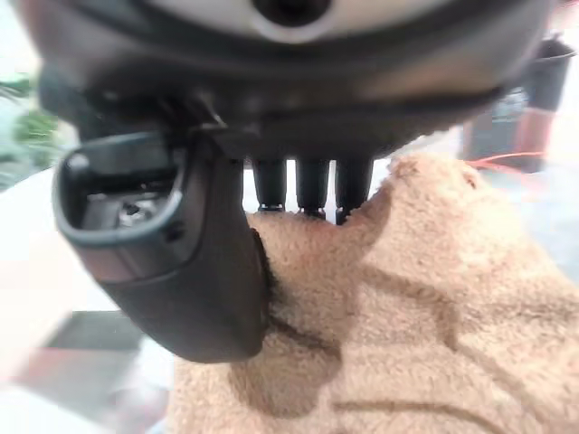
Work out which of point (518, 58) and point (314, 155) is closer to the camera.
point (518, 58)
what is distance of point (311, 152) to the camera
(Unit: centimetres) Roughly is fine. Just the number.
7
Check if point (511, 338) is closer to camera than point (182, 216).
no
What's the distance to point (453, 205) from the camera position? (Unit: centimetres) Roughly is fine. Just the number.
8
What depth would a depth sensor at the camera report for point (470, 291)? (Unit: centimetres) Roughly is fine. Just the number.
8
